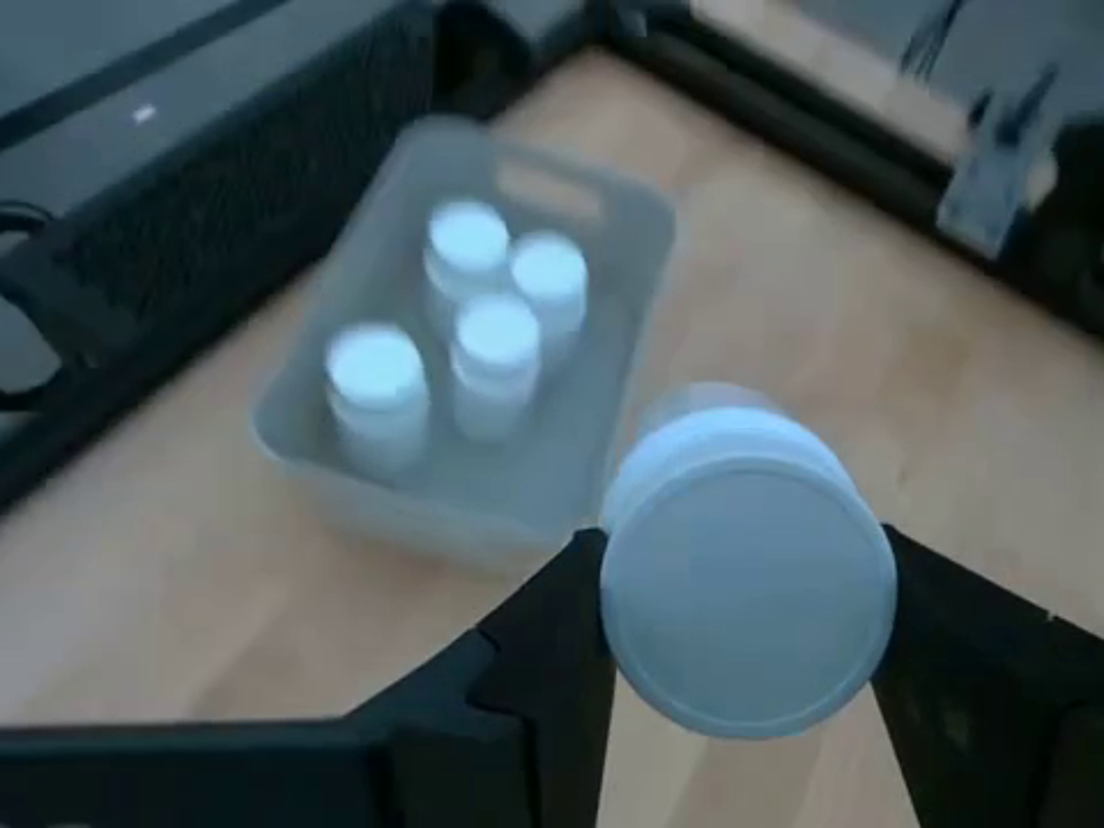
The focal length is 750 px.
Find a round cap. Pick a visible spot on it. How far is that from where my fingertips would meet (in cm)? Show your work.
Where the fingertips would meet: pixel (728, 552), depth ≈ 11.0 cm
Round cap: pixel (373, 364), depth ≈ 29.0 cm
Forward = object depth - fingertip depth = 29.0 - 11.0 = 18.0 cm
Right of the fingertips ≈ -12.1 cm
Down from the fingertips ≈ -4.1 cm
Straight-line distance = √(forward² + right² + down²) = √(18.0² + (-12.1)² + (-4.1)²) = 22.1 cm
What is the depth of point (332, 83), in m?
0.43
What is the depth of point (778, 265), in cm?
46.7
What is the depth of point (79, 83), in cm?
145.1
